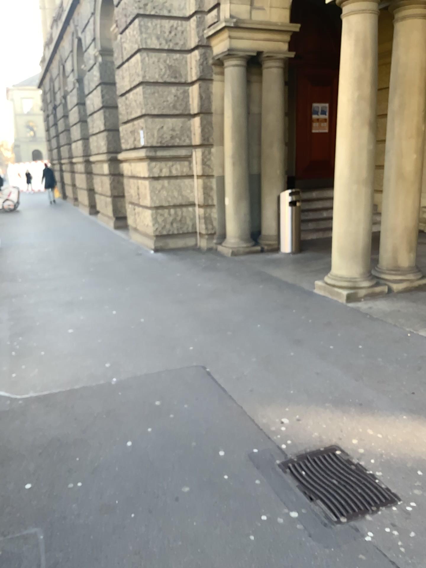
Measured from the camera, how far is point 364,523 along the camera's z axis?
2.16m

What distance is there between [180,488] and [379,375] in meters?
1.81

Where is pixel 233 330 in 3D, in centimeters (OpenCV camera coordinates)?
(20, 50, 452)

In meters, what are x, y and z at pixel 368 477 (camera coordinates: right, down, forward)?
(0.81, 1.04, 2.49)

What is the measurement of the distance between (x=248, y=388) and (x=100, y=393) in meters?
1.06

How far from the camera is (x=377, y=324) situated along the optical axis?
4480 mm

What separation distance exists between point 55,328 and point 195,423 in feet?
7.19

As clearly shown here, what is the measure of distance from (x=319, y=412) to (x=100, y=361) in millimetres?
1809

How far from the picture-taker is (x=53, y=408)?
316 cm

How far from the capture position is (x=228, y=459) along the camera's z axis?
8.65 ft

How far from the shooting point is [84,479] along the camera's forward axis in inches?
96.7

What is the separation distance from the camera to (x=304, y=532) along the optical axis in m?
2.12

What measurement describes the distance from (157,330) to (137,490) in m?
2.26

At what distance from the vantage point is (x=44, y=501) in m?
2.29

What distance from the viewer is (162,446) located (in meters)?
2.75

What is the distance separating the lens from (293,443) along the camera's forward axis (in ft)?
9.16

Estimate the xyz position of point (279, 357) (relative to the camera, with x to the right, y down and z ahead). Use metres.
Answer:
(0.55, 0.65, 3.91)

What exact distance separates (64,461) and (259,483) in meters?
1.06
